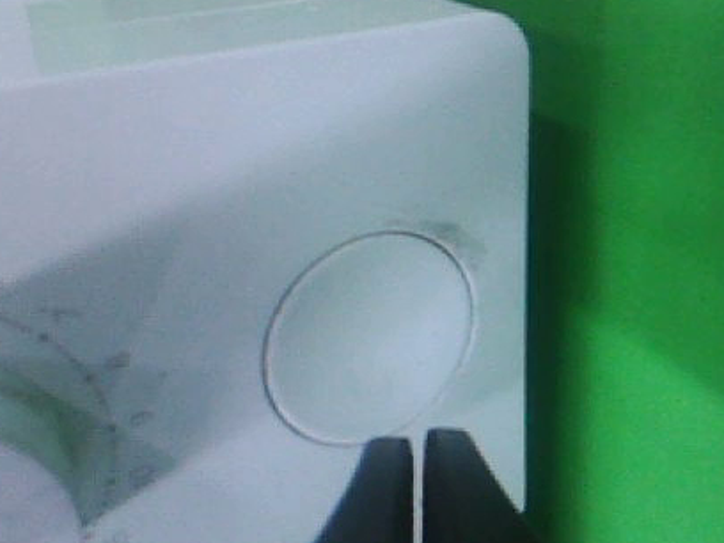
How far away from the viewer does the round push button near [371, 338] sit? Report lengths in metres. 0.131 m
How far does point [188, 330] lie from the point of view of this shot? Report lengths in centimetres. 11.8 cm
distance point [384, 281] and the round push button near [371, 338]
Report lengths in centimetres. 0.9 cm
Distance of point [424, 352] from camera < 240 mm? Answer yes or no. yes
